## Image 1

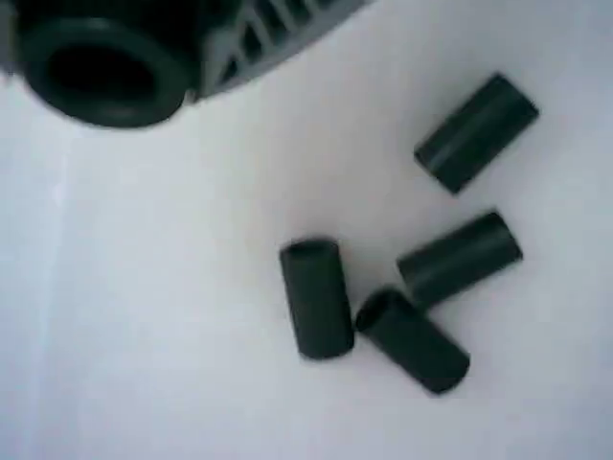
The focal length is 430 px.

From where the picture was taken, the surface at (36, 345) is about 25.5 centimeters away.
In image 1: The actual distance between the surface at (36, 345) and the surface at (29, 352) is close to 0.6 centimeters.
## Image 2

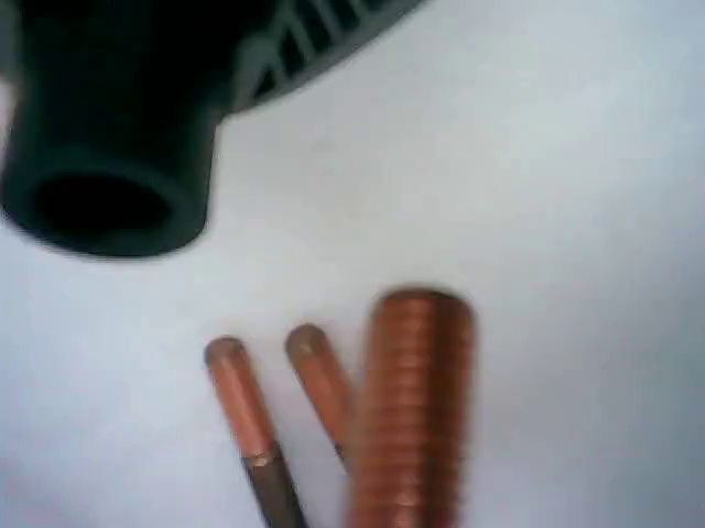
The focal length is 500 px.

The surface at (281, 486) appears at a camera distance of 18.0 centimeters.
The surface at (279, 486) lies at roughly 17.9 centimeters from the camera.
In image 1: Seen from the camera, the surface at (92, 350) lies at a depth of 25.6 centimeters.
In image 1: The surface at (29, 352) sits 25.4 centimeters from the camera.
